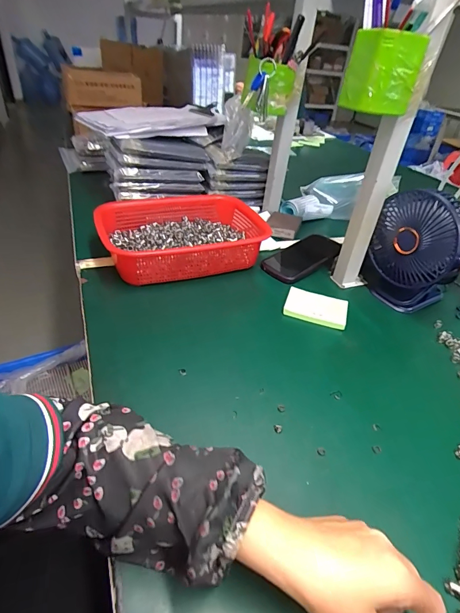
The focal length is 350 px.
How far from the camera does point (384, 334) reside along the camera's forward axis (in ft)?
1.834

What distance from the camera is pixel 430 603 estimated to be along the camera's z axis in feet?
0.745

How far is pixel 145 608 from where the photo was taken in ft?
0.849

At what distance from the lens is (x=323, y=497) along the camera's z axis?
34.0 cm

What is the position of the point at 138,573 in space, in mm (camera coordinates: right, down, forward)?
(-70, 206, 273)

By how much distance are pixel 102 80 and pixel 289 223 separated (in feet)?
3.611

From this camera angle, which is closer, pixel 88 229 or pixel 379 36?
pixel 379 36

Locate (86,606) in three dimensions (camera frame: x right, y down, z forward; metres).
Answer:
(-0.148, 0.310, 0.365)

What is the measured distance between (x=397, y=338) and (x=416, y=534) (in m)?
0.294

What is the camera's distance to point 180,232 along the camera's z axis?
0.654 m

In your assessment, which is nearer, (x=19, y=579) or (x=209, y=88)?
(x=19, y=579)

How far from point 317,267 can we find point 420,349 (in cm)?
22.9

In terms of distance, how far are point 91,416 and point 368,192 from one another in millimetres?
502

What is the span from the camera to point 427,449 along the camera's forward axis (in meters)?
0.392

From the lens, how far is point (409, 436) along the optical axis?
40.4cm

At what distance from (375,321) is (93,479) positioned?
0.486 metres

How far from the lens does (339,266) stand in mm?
646

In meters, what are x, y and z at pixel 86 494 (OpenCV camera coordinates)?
(-0.103, 0.135, 0.253)

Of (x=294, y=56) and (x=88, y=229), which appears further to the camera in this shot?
(x=88, y=229)

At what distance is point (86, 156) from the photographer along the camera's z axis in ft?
3.680

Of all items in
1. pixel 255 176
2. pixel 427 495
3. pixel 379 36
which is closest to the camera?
pixel 427 495

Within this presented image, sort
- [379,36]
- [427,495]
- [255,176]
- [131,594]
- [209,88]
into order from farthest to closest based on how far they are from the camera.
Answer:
[209,88] → [255,176] → [379,36] → [427,495] → [131,594]

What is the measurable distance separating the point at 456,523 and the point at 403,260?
38.2cm
